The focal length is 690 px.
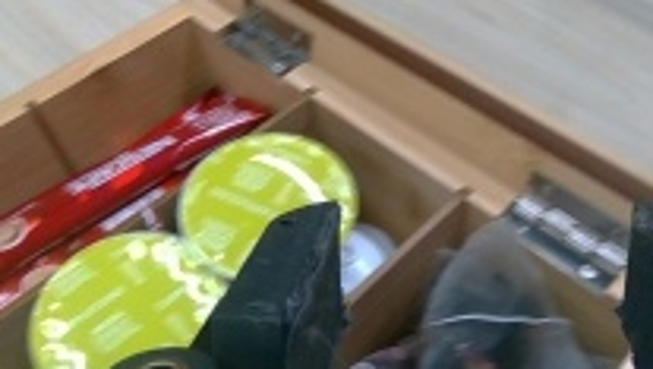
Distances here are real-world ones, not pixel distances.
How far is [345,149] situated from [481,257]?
74 mm

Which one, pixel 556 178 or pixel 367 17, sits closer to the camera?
pixel 556 178

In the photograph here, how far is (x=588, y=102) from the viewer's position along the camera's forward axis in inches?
7.61

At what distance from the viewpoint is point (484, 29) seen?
8.48 inches

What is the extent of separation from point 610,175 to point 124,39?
18.7 cm

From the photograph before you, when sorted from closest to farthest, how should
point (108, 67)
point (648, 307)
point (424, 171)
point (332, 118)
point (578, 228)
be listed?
point (648, 307) < point (578, 228) < point (424, 171) < point (332, 118) < point (108, 67)

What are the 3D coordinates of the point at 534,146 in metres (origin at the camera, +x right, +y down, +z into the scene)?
(0.063, -0.011, 0.201)

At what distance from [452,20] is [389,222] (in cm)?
7.4

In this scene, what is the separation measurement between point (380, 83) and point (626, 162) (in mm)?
88

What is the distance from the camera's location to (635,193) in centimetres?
18.3

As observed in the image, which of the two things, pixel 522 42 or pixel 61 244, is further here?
pixel 61 244

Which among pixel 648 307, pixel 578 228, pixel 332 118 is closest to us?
pixel 648 307

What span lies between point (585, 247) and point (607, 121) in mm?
37

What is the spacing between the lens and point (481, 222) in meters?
0.205

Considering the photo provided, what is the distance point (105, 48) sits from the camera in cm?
27.2

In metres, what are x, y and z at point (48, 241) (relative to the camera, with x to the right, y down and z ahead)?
(-0.089, 0.019, 0.237)

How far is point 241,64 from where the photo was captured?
0.890ft

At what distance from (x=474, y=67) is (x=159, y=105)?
13.7 cm

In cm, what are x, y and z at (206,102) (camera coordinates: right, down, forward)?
(-4.8, -3.4, 29.5)

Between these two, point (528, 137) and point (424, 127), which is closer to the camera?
point (528, 137)

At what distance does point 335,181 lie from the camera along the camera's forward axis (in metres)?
0.218

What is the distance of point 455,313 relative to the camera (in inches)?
7.19

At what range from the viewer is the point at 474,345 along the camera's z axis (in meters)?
0.180
